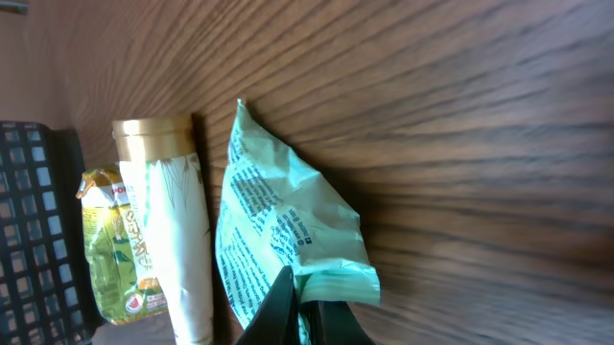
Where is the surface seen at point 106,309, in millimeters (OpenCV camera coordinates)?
(-166, 116, 259)

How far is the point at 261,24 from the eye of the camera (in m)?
0.156

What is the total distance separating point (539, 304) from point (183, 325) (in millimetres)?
199

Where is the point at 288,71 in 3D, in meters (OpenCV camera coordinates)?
(-0.008, -0.048, 0.148)

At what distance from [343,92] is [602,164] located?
84 millimetres

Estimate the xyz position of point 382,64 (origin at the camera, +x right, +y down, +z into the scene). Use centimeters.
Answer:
(2.9, -3.9, 11.5)

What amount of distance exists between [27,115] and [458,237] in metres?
1.023

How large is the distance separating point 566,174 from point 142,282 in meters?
0.293

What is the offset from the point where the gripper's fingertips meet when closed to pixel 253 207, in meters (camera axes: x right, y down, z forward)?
(-0.022, -0.019, 0.045)

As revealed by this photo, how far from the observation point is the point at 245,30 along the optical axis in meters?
0.165

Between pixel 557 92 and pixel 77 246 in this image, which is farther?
pixel 77 246

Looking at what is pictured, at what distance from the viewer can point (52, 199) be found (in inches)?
17.72

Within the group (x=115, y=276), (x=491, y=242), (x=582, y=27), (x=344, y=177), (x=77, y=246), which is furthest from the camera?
(x=77, y=246)

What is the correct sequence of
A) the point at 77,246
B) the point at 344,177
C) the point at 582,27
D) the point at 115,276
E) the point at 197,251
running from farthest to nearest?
the point at 77,246 > the point at 115,276 > the point at 197,251 > the point at 344,177 > the point at 582,27

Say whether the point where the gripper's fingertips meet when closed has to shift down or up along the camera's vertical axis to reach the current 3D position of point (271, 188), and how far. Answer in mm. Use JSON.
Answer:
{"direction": "up", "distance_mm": 27}

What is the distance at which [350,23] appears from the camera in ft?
0.398

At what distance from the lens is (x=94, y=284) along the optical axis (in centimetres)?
26.1

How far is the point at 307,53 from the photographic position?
139 millimetres

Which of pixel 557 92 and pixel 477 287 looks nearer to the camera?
pixel 557 92

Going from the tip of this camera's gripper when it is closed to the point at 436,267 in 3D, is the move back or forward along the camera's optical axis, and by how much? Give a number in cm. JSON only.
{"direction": "forward", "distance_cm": 1.8}

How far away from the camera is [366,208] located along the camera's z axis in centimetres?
13.0

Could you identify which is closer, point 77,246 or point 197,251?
point 197,251

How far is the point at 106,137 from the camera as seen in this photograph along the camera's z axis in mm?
376

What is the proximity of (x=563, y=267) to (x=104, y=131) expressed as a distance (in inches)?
17.42

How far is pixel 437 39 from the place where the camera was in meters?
0.100

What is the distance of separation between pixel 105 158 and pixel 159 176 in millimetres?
272

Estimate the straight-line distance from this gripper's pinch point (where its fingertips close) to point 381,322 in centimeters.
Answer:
6.0
